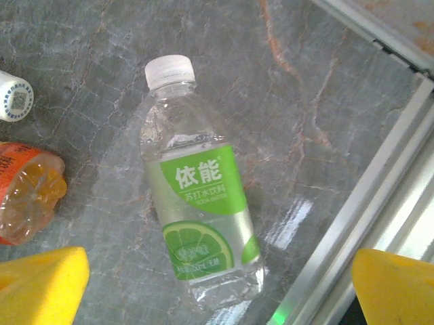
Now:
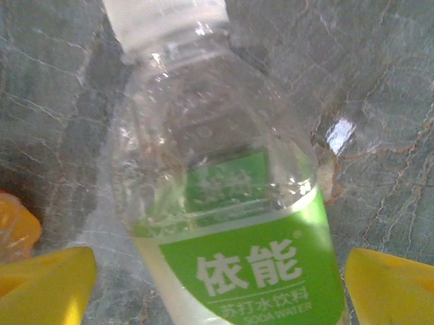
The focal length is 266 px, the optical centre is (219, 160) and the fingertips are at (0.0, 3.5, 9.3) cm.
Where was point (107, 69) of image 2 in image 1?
[131, 102]
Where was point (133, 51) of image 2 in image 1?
[155, 90]
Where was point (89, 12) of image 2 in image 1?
[128, 75]
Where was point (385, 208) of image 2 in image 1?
[276, 194]
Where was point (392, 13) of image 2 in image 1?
[271, 94]
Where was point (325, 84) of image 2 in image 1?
[242, 122]
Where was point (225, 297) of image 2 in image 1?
[187, 189]
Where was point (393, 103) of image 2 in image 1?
[275, 135]
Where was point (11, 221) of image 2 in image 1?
[52, 180]
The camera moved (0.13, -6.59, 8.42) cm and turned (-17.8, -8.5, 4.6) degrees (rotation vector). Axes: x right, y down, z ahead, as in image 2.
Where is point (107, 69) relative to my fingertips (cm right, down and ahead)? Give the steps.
In image 1: (131, 102)
Lens distortion: small
With the camera's turn undone = (131, 102) rotated by (17.8, 8.5, -4.6) degrees = (157, 17)
Disparity in y = 17 - 69 = -52 px
Pixels from centre = 17 - 160 = -143 px
Depth = (focal length * move down - pixels from centre * move ahead) / disparity = (266 * (-6.59) - (-143) * 8.42) / (-52) = (-1752.94 - (-1204.06)) / (-52) = -548.88 / (-52) = 10.6 cm
Right of the camera = (x - centre x) * depth / focal length = (107 - 219) * 10.6 / 266 = -4.5 cm
Down from the camera = (y - centre y) * depth / focal length = (69 - 160) * 10.6 / 266 = -3.6 cm
From the fingertips = (right, down, depth) - fingertips = (-4.5, -3.6, 10.6) - (0.0, 3.5, 9.3) = (-4.5, -7.1, 1.3) cm
Would closing now pinch that exact spot? no
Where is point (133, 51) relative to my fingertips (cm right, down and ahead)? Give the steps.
In image 1: (155, 90)
Lens distortion: small
With the camera's turn undone = (155, 90) rotated by (17.8, 8.5, -4.6) degrees = (180, -1)
Disparity in y = -1 - 51 = -52 px
Pixels from centre = -1 - 160 = -161 px
Depth = (focal length * move down - pixels from centre * move ahead) / disparity = (266 * (-6.59) - (-161) * 8.42) / (-52) = (-1752.94 - (-1355.62)) / (-52) = -397.32 / (-52) = 7.6 cm
Right of the camera = (x - centre x) * depth / focal length = (133 - 219) * 7.6 / 266 = -2.5 cm
Down from the camera = (y - centre y) * depth / focal length = (51 - 160) * 7.6 / 266 = -3.1 cm
From the fingertips = (right, down, depth) - fingertips = (-2.5, -3.1, 7.6) - (0.0, 3.5, 9.3) = (-2.5, -6.6, -1.7) cm
Would closing now pinch that exact spot? no
